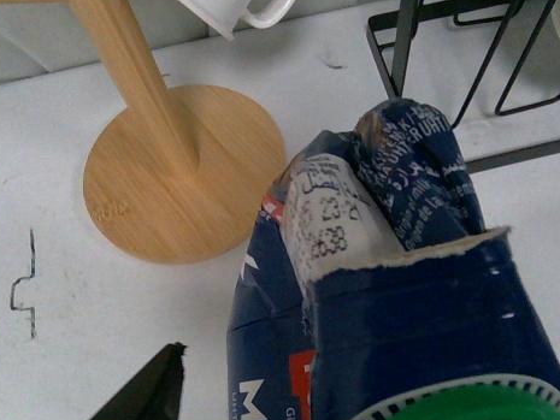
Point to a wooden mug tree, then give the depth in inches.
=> (181,172), 11.2 inches
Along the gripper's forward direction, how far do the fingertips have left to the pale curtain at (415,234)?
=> Not in the image.
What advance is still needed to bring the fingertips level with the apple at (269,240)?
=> Not in frame.
